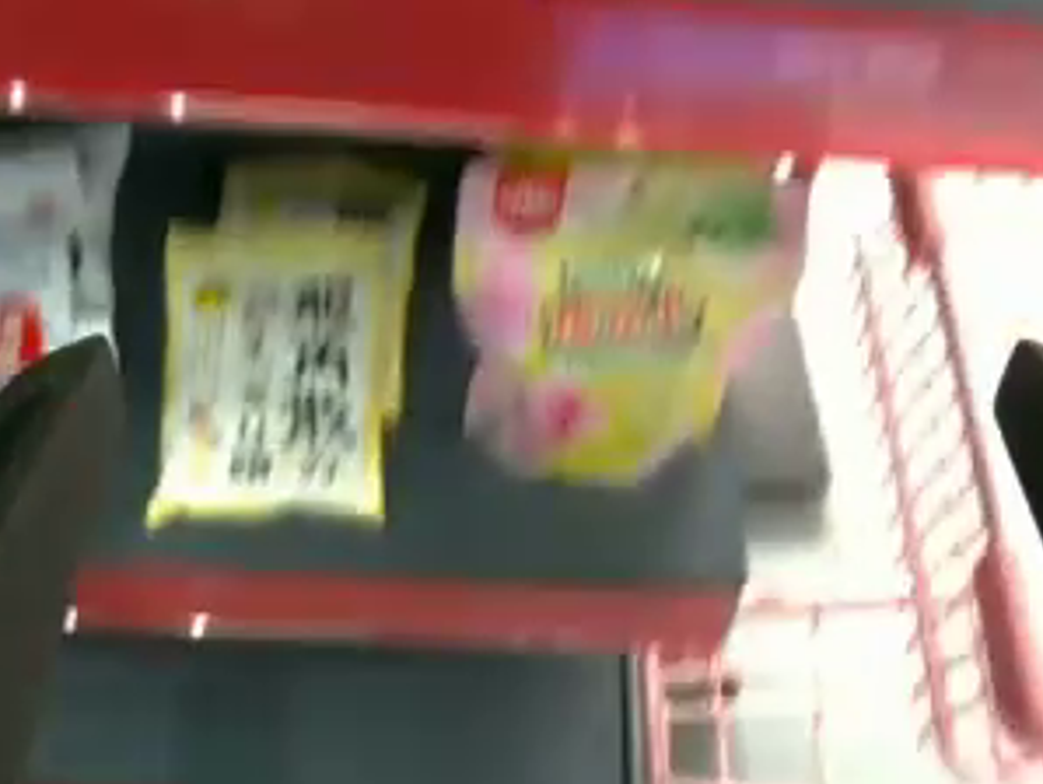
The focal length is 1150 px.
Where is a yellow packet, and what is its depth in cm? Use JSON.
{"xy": [271, 435], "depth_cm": 65.2}
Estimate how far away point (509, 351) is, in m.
0.60
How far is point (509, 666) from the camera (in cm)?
101.9
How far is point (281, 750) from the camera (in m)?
0.98
